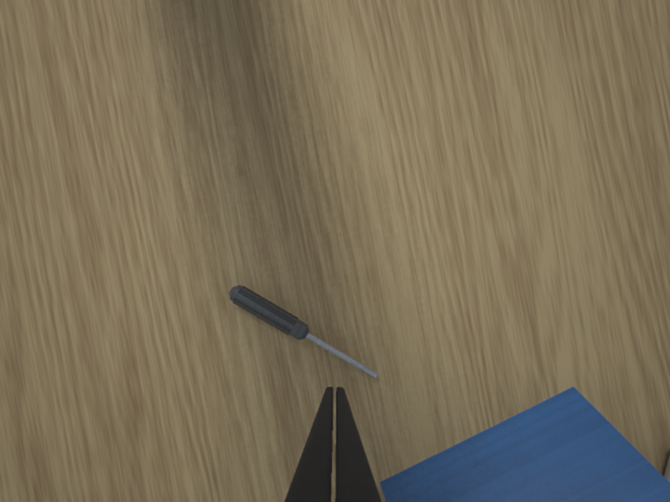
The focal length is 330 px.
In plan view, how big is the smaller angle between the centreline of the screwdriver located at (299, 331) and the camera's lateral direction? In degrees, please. 31 degrees
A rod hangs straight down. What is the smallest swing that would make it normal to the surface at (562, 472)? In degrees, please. 54 degrees
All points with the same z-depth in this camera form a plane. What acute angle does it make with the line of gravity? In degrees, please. 89 degrees
